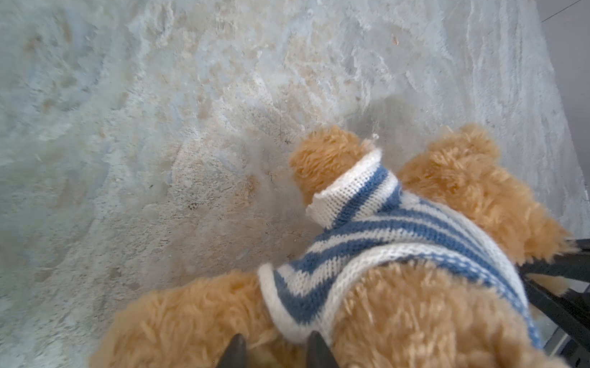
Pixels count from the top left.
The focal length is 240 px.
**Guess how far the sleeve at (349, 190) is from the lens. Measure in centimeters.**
12.6 cm

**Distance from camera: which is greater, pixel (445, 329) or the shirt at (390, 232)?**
the shirt at (390, 232)

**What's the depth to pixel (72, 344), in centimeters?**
11.9 cm

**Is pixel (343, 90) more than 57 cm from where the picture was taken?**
no

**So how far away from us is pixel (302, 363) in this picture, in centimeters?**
9.0 cm

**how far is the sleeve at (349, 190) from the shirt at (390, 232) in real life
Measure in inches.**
1.3 in

